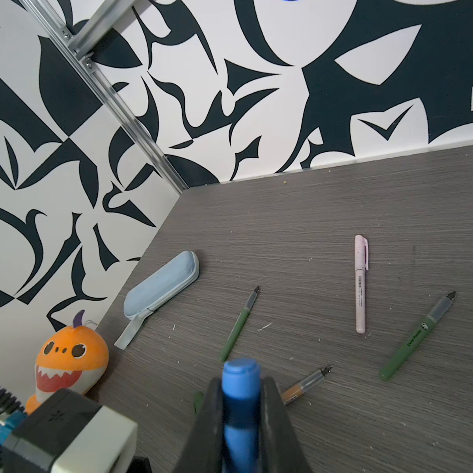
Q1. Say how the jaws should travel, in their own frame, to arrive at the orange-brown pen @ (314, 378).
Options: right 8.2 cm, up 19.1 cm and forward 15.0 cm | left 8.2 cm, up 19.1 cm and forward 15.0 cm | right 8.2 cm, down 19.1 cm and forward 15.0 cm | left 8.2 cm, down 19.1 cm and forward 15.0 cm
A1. right 8.2 cm, down 19.1 cm and forward 15.0 cm

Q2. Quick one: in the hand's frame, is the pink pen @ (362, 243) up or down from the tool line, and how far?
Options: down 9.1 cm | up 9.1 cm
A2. down 9.1 cm

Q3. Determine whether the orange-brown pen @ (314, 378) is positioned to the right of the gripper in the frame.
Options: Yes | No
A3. Yes

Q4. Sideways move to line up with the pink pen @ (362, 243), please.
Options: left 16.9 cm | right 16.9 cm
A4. right 16.9 cm

